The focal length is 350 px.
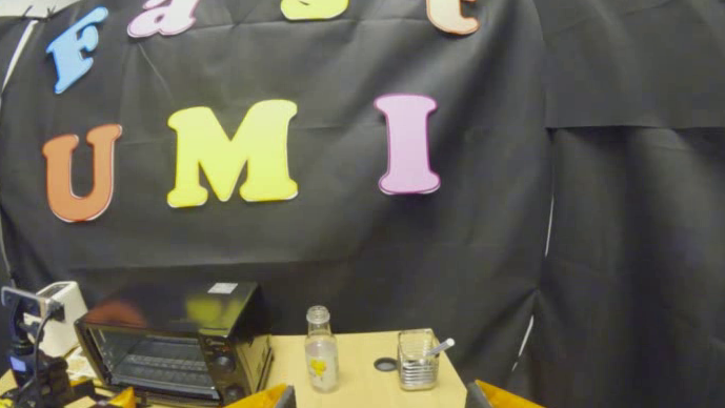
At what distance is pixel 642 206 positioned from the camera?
21.96 inches

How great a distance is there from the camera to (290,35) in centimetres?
84.0

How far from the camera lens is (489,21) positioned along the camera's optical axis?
2.815 ft

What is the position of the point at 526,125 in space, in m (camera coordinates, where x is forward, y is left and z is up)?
(0.886, -0.471, 0.280)

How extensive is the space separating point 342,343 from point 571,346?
632 mm

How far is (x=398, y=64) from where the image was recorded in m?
0.86

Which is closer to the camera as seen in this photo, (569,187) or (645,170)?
(645,170)

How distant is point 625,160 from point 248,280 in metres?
1.01

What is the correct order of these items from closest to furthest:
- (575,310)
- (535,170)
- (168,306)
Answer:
(168,306)
(575,310)
(535,170)

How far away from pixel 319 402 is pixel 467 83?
3.061 feet

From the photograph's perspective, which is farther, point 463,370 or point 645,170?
point 463,370

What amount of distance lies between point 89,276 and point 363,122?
3.167 feet

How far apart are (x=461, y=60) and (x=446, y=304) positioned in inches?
31.63

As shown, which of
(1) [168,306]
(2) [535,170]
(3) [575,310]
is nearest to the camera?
(1) [168,306]

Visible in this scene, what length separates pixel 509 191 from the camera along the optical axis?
901 millimetres

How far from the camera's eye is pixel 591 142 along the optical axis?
71.9cm

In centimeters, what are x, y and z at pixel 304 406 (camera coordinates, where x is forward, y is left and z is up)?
(46.5, 10.3, -38.0)

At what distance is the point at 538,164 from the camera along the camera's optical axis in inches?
35.37

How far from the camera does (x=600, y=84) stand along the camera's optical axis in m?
0.66

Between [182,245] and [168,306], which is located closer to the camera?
[168,306]

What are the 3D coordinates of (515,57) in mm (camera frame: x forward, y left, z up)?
(874, -451, 536)

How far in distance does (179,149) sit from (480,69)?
85.8cm

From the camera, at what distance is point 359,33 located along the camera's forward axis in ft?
2.80
